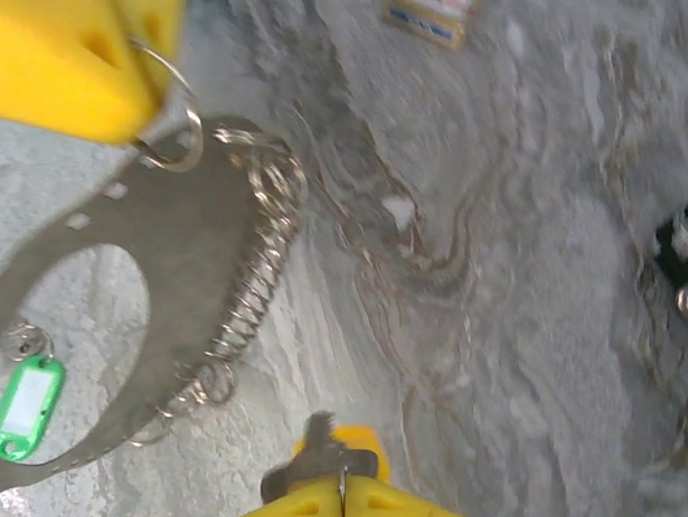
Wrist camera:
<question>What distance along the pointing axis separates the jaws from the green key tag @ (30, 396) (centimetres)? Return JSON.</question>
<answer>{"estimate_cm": 12.5}</answer>
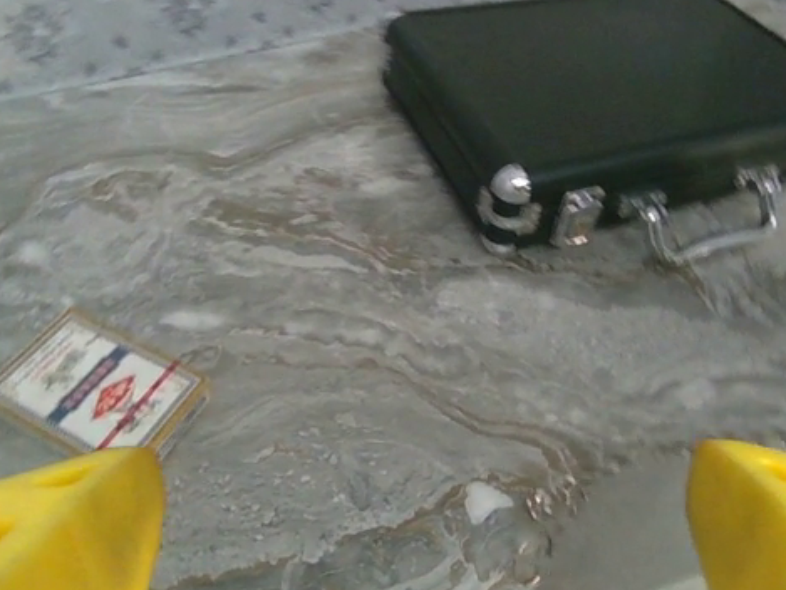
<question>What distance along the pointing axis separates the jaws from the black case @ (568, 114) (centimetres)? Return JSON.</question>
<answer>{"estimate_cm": 33.1}</answer>
